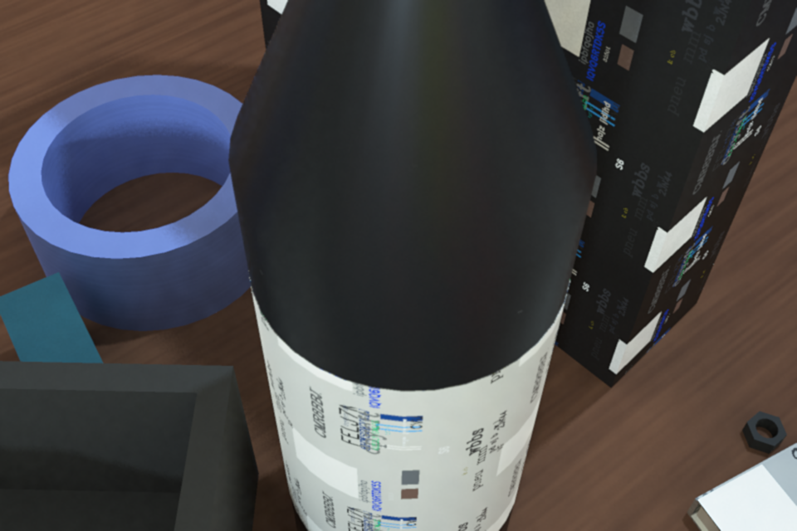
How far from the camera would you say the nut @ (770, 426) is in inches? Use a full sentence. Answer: The camera sees the nut @ (770, 426) at a depth of 14.4 inches.
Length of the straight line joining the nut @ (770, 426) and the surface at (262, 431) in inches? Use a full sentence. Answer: Between the nut @ (770, 426) and the surface at (262, 431), the distance is 7.6 inches.
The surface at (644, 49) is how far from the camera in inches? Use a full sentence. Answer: The depth of the surface at (644, 49) is 10.5 inches.
